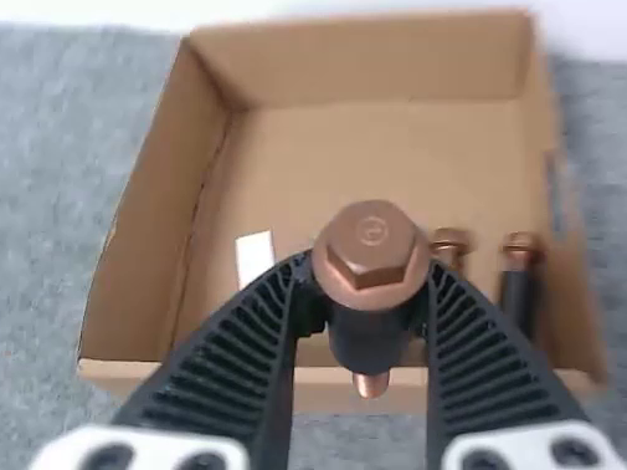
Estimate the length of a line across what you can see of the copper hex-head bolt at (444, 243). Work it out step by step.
Physical size ≈ 1.9 cm
Opposite edges: (432, 237), (466, 253)
Size in pixels = √((466 - 432)² + (253 - 237)²) = 38 px
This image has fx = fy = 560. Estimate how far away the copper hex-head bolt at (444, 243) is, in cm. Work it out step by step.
Depth = focal length × physical size / size in pixels = 560 × 1.9 / 38 = 28.0 cm
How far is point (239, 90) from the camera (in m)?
0.356
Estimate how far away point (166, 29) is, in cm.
41.1
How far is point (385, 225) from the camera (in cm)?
11.4
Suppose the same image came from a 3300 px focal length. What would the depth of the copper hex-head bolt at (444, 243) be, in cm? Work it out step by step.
Depth = focal length × physical size / size in pixels = 3300 × 1.9 / 38 = 165.0 cm
